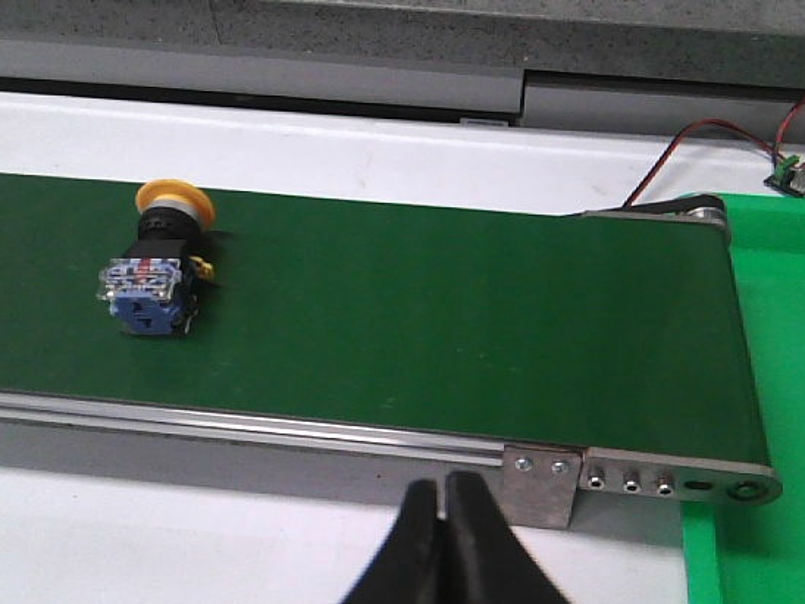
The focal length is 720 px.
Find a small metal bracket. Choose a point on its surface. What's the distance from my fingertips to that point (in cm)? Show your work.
Where the fingertips would meet: pixel (459, 534), depth ≈ 11.7 cm
Small metal bracket: pixel (538, 473), depth ≈ 31.2 cm
Forward = object depth − fingertip depth = 31.2 − 11.7 = 19.5 cm
Right of the fingertips ≈ 3.9 cm
Down from the fingertips ≈ 2.8 cm
Distance = √(forward² + right² + down²) = √(19.5² + 3.9² + 2.8²) = 20.1 cm
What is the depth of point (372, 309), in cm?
35.2
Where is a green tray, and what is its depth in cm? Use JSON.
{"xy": [802, 581], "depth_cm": 33.0}
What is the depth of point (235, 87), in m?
0.573
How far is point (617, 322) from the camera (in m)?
0.346
